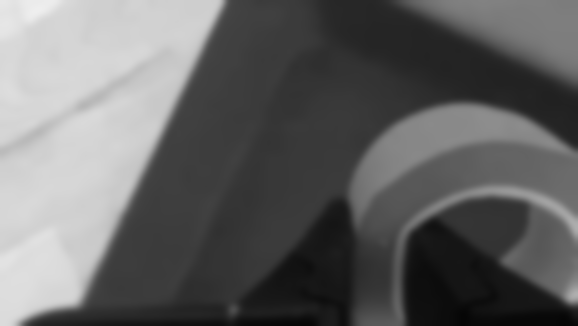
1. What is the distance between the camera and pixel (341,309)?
Roughly 63 mm.
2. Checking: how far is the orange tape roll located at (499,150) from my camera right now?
Roughly 76 mm.
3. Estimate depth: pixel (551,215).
Roughly 87 mm.
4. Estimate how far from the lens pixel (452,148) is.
Roughly 78 mm.
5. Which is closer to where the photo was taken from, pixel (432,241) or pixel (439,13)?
Pixel (432,241).
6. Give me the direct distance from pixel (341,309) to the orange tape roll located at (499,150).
Roughly 42 mm.
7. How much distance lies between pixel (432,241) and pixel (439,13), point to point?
Roughly 137 mm.
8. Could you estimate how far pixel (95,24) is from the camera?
Roughly 213 mm.
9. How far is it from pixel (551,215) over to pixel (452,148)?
Roughly 31 mm.
